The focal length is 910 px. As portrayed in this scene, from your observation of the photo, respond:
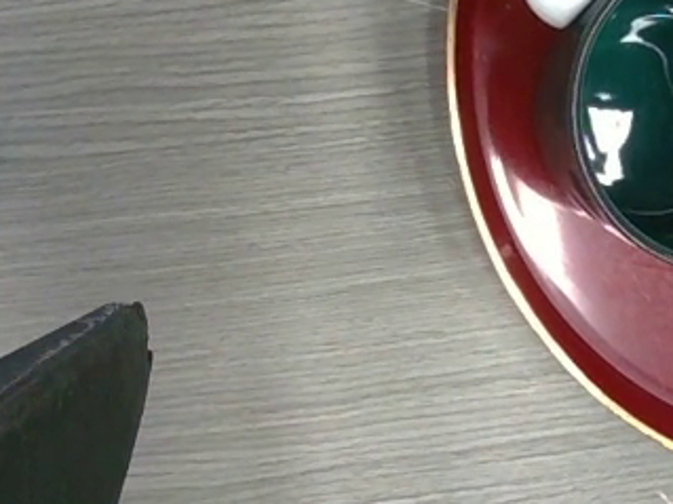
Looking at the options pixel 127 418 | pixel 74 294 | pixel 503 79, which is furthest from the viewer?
pixel 74 294

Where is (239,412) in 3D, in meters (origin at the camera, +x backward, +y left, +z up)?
(-0.335, 0.034, -0.057)

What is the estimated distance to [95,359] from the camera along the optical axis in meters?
0.131

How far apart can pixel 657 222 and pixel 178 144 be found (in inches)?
6.57

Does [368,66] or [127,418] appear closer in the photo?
[127,418]

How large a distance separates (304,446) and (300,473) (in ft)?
0.034

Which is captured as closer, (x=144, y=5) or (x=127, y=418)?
(x=127, y=418)

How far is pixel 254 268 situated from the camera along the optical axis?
327 mm

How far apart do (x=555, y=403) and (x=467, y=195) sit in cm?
9.0

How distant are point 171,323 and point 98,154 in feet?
0.211

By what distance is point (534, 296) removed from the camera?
0.309 meters

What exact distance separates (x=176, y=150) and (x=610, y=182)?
151mm

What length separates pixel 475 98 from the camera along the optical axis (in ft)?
1.019

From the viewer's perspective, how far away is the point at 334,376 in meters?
0.332

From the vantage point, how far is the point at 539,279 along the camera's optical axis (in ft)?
1.050

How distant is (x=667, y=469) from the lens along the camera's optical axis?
0.331 metres

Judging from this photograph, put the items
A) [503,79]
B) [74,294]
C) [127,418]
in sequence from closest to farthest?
1. [127,418]
2. [503,79]
3. [74,294]

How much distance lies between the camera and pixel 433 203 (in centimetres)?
32.1

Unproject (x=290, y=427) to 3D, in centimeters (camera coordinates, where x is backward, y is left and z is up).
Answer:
(-33.5, 1.6, -6.3)

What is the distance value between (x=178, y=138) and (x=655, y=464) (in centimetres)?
21.0

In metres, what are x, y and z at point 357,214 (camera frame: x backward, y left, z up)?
(-0.323, -0.008, 0.014)

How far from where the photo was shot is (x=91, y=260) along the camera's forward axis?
330mm
